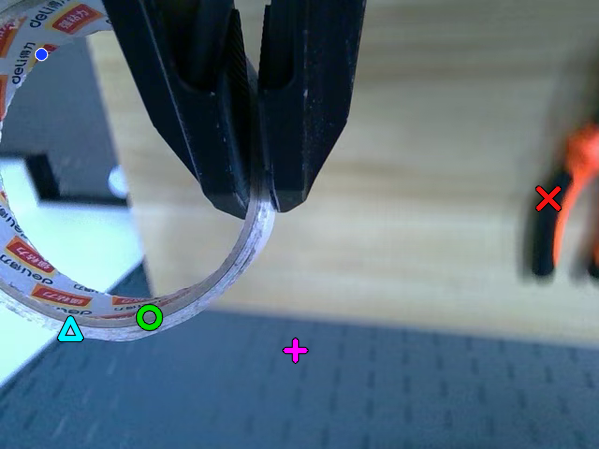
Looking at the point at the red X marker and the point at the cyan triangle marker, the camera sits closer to the point at the cyan triangle marker.
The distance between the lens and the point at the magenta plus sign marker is 328 mm.
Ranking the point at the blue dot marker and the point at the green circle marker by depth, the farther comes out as the point at the blue dot marker.
